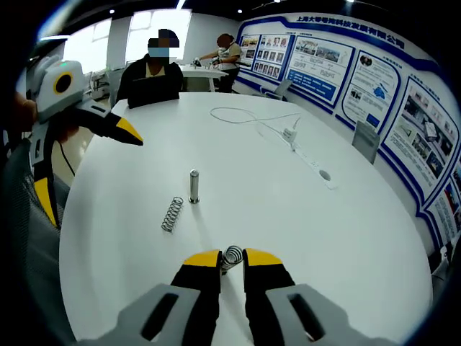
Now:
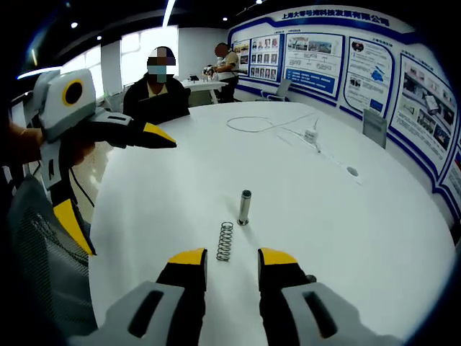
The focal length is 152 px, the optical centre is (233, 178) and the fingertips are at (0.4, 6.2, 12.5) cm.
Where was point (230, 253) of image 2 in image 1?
[174, 225]
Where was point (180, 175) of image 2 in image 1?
[153, 154]
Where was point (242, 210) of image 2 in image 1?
[192, 189]
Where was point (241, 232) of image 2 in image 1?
[190, 209]
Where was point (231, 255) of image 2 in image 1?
[175, 227]
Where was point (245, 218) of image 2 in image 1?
[196, 197]
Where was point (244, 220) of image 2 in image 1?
[195, 199]
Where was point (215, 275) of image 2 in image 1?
[158, 243]
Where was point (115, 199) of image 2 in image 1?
[92, 174]
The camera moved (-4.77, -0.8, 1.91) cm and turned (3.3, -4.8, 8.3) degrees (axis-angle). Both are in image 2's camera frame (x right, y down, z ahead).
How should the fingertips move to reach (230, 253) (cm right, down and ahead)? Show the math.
Match in image 1: (174, 225)
Lens distortion: too large to triangulate
Depth by eye ≈ 17.2 cm
Right of the camera ≈ -0.4 cm
Down from the camera ≈ 9.4 cm
Offset = (right, down, depth) - fingertips = (-0.4, 9.4, 17.2) - (0.4, 6.2, 12.5) = (-0.8, 3.2, 4.7) cm
If I closed now, would that point be between the fingertips? no
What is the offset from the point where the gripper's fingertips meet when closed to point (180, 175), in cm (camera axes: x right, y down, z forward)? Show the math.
Match in image 1: (153, 154)
Lens distortion: too large to triangulate
Depth by eye ≈ 28.5 cm
Right of the camera ≈ -10.3 cm
Down from the camera ≈ -0.5 cm
Offset = (right, down, depth) - fingertips = (-10.3, -0.5, 28.5) - (0.4, 6.2, 12.5) = (-10.7, -6.7, 16.0) cm
If I closed now, would that point be between the fingertips? no
